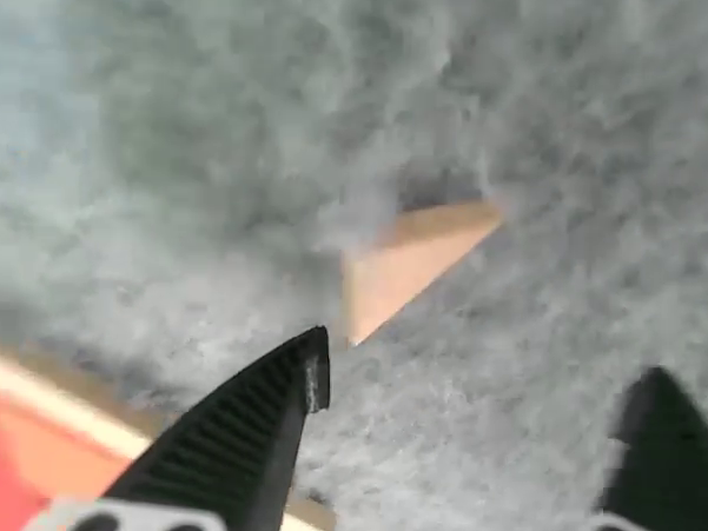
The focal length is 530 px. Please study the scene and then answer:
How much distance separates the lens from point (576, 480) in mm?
174

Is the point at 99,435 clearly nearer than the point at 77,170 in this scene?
No

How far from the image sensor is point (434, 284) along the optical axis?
128 mm

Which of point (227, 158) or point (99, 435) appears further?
point (99, 435)

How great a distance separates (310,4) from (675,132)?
79mm

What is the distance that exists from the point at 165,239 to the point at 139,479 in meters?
0.054

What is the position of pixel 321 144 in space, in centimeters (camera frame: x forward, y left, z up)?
(10.8, 0.7, 2.5)

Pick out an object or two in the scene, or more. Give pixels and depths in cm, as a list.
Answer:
- tan wooden triangle (410, 263): 12.3 cm

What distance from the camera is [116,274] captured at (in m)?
0.124

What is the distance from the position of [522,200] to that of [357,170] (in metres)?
0.038

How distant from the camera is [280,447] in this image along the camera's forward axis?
96 mm

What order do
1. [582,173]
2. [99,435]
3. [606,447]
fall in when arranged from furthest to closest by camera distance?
[606,447] > [99,435] > [582,173]

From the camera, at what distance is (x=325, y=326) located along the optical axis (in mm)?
134

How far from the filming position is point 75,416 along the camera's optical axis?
136mm

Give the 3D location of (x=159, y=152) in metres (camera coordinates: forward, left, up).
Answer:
(0.108, 0.039, 0.023)

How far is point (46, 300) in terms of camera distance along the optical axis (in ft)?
0.418

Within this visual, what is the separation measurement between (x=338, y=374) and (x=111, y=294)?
0.196 ft

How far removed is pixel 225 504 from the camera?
80 mm
